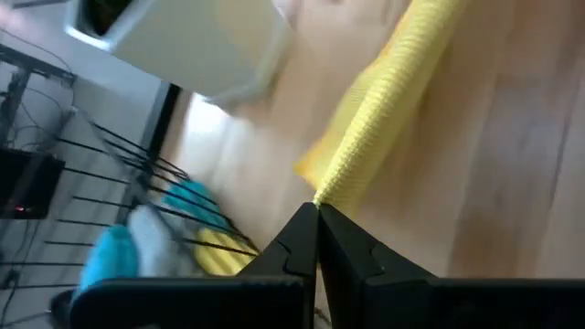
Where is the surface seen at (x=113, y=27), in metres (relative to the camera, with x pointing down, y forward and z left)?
(-0.096, 0.201, 0.124)

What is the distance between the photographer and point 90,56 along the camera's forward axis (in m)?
2.352

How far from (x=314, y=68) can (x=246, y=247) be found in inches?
7.13

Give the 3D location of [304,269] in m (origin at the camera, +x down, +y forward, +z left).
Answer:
(0.021, 0.060, -0.002)

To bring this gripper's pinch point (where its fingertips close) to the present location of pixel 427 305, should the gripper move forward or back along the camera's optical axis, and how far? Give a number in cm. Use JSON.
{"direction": "back", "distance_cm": 7.2}

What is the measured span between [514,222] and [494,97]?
0.087 meters

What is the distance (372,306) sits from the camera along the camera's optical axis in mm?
54

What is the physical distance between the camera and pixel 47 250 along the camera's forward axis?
190.0 cm

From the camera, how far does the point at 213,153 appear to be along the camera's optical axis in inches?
12.99

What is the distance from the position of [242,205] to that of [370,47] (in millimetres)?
191

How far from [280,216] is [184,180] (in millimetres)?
127

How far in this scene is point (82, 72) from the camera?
235.4cm

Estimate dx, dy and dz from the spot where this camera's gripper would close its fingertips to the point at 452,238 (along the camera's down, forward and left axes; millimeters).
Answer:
(30, 96, -100)

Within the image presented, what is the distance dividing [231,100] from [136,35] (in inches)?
5.09

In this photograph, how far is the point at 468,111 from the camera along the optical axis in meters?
0.214

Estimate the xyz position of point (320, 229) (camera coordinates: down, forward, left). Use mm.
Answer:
(19, 89, -8)

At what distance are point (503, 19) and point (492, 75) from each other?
43mm

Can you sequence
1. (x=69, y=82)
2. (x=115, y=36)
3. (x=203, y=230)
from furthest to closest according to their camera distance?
(x=69, y=82) → (x=203, y=230) → (x=115, y=36)

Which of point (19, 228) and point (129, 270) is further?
point (19, 228)

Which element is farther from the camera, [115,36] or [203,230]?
[203,230]

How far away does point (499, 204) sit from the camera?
195mm

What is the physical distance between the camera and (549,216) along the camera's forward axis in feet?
0.596

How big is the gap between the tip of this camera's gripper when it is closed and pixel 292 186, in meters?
0.165

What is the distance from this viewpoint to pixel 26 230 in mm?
2151

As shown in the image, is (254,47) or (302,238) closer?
(302,238)

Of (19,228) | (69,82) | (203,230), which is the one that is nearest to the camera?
(203,230)

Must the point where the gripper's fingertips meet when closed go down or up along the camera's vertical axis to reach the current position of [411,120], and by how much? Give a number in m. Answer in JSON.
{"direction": "up", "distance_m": 0.056}
